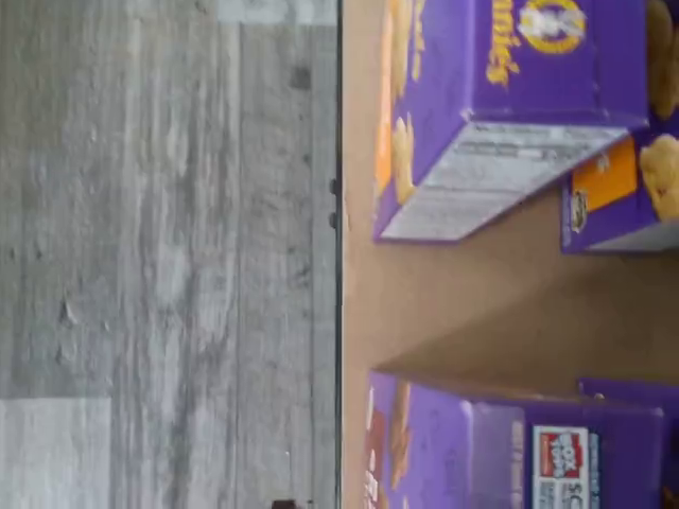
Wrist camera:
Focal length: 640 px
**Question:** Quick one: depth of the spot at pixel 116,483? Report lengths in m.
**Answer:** Looks like 0.390 metres.

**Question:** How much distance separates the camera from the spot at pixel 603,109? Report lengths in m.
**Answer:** About 0.156 metres.

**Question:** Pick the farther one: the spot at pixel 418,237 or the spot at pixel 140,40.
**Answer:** It's the spot at pixel 140,40.

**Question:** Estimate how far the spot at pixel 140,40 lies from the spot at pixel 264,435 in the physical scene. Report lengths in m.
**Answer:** Looks like 0.270 metres.

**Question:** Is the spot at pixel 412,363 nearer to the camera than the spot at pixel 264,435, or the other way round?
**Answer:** The spot at pixel 412,363, by the look of it.

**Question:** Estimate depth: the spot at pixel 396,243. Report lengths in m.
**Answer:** 0.351 metres.

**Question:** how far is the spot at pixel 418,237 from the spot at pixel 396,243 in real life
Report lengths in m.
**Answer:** About 0.025 metres, straight-line.

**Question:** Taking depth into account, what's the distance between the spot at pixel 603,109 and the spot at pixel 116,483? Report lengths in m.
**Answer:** It's about 0.353 metres.

